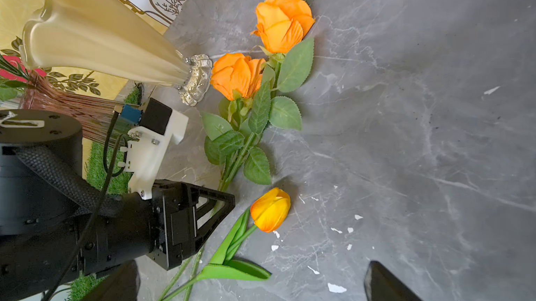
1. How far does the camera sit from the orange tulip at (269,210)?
Somewhere near 23.8 cm.
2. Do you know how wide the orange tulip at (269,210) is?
Best guess: 4.4 cm.
